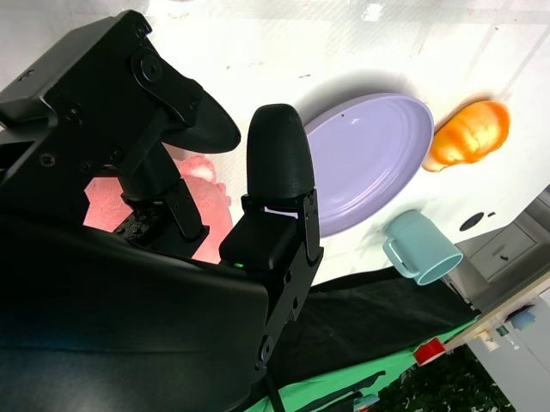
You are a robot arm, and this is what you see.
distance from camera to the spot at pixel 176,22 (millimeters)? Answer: approximately 204 millimeters
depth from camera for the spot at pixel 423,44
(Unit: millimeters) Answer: approximately 297 millimeters
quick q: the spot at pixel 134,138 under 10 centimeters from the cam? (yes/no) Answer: yes
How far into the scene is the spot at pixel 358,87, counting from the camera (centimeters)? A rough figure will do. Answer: approximately 30 centimeters
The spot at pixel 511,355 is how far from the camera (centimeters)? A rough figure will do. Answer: approximately 218 centimeters
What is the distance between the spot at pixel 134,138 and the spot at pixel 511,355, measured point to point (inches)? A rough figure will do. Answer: approximately 110 inches
